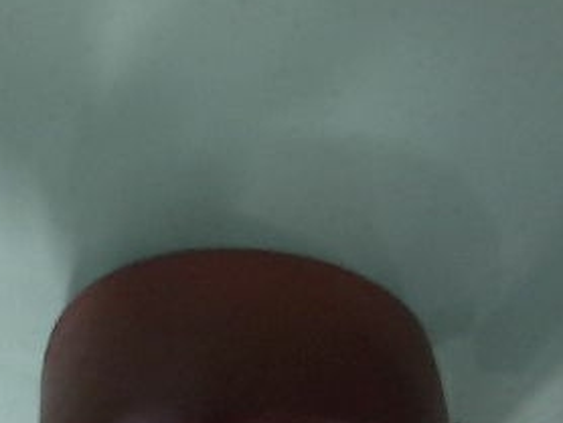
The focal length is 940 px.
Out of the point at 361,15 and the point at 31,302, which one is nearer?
the point at 361,15

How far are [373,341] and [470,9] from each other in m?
0.05

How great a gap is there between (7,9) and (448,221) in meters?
0.07

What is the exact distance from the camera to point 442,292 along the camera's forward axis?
0.508ft

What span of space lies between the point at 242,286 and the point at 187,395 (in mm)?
20

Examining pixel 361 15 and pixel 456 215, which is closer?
pixel 361 15

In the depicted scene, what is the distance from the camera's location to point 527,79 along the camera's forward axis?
0.13 metres

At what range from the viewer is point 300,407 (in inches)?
4.83

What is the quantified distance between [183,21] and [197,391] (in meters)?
0.05

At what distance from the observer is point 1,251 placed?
0.485ft

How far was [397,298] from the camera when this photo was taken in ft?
0.50

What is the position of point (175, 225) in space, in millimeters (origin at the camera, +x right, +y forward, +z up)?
(-17, 146, -2)

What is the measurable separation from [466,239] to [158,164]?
0.05m

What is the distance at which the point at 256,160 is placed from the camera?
13.9cm

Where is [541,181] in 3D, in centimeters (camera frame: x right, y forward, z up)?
(3.7, 14.2, 0.5)

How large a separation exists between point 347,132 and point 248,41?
2.0cm

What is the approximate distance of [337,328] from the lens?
134 millimetres

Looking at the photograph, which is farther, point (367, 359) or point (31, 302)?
point (31, 302)

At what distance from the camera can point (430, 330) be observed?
0.16m

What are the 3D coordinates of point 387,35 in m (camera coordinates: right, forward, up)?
(0.014, 0.127, 0.024)

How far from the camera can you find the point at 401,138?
5.40 inches
